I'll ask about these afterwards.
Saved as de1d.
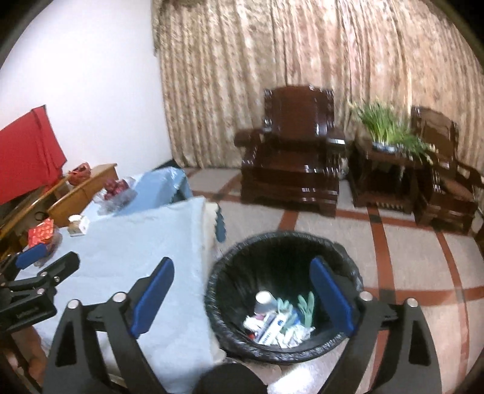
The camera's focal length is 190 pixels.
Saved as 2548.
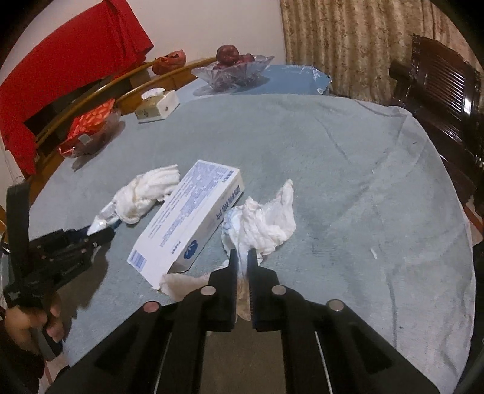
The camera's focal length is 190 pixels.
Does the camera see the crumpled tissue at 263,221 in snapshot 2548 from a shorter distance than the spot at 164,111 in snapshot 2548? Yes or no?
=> Yes
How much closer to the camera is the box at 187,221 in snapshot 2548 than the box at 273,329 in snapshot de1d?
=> 27.4 cm
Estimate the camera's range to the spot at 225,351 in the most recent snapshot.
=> 11.1 cm
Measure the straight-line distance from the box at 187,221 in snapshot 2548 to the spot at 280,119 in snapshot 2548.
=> 25.1 cm
